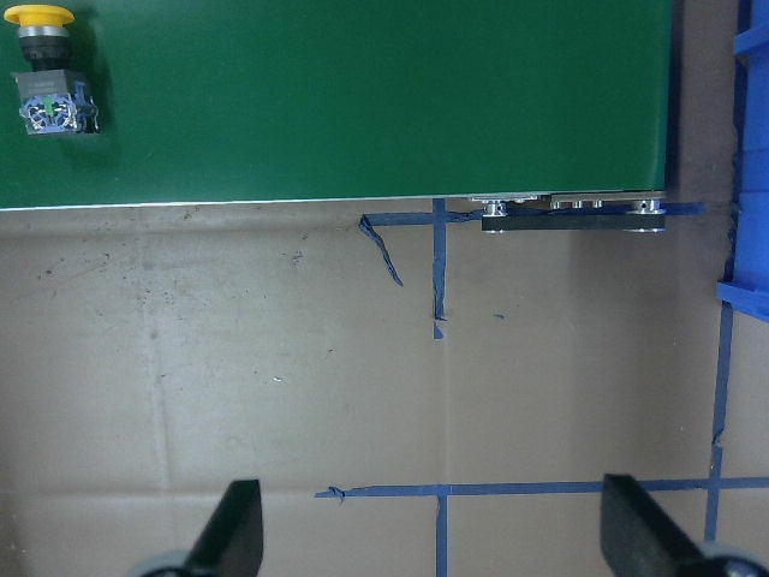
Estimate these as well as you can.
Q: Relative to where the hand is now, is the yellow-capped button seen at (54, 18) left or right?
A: left
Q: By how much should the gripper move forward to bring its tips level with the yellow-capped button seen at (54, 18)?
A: 22.3 cm
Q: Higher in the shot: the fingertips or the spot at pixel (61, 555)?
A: the fingertips
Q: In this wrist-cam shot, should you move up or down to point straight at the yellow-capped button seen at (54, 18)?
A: up
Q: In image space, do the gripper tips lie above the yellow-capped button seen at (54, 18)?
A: no
